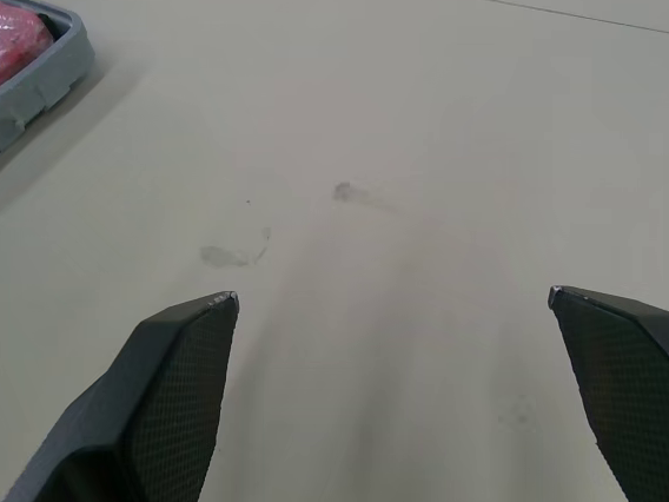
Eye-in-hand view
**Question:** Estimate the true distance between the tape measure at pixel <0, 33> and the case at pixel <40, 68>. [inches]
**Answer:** 1.1 in

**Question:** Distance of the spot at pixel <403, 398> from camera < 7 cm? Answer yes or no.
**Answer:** no

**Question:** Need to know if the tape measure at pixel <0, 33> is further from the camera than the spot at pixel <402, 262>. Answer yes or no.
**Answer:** yes

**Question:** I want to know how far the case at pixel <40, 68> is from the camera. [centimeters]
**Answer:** 19.9 cm

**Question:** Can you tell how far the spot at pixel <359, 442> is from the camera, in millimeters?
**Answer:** 121 mm

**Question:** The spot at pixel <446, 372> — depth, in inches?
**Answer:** 5.1 in

